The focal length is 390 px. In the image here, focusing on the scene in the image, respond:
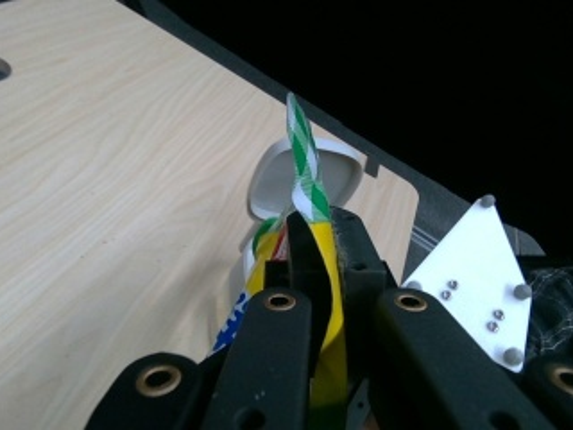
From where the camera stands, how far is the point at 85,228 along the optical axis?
1.144ft

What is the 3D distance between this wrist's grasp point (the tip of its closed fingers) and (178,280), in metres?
0.267

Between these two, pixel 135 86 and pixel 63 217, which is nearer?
pixel 63 217

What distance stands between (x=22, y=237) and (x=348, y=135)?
1.348m

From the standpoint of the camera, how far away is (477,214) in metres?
0.196

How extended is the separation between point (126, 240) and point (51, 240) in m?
0.060

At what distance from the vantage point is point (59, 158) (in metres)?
0.382

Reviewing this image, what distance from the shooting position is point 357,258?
8.4 centimetres

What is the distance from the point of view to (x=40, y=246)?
0.323 m

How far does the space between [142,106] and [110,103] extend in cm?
3.6

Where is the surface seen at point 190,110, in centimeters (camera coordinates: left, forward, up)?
(12.3, 50.0, 13.5)

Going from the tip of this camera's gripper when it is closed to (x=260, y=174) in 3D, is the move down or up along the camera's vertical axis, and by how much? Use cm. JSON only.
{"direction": "up", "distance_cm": 3.4}

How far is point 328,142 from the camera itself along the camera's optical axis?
25.5 centimetres

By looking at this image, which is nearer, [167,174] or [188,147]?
[167,174]

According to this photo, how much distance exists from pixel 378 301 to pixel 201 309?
0.294m

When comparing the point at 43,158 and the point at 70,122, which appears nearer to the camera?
the point at 43,158

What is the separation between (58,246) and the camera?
0.329 m

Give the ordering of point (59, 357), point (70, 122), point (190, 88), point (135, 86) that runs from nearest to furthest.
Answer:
1. point (59, 357)
2. point (70, 122)
3. point (135, 86)
4. point (190, 88)

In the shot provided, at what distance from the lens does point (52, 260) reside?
0.320m

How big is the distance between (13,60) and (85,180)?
19.0 centimetres

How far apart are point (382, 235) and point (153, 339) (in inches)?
11.93

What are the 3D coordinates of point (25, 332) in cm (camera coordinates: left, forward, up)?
(19.0, 28.2, -8.6)

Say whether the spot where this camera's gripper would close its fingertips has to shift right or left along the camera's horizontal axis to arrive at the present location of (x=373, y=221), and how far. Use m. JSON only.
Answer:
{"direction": "right", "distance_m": 0.103}

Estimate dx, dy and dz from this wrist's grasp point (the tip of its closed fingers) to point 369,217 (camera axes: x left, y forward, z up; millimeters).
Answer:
(-99, 393, 4)

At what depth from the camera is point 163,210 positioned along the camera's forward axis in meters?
0.392

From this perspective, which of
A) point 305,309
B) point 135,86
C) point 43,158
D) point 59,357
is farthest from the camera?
point 135,86

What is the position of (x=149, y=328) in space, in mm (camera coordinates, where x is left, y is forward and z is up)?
(112, 316, -93)
